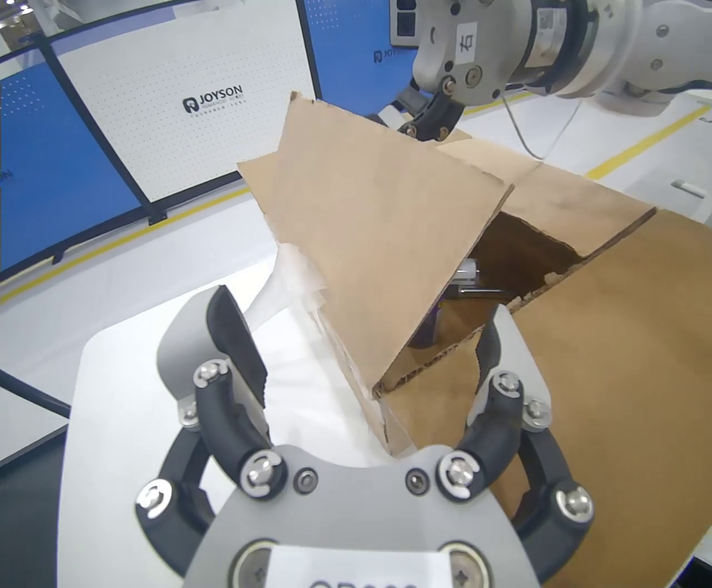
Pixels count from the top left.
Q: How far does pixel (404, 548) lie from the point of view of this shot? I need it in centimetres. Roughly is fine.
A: The camera is 5 cm from pixel (404, 548).
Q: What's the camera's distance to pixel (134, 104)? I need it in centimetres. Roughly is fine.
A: It's about 153 cm away.
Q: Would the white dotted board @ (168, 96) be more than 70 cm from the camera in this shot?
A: yes
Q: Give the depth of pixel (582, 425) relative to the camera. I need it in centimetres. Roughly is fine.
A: Somewhere near 12 cm.
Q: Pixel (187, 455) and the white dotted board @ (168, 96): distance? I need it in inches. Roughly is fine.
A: roughly 93 in
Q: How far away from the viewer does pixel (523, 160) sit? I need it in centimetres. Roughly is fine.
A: Roughly 30 cm.
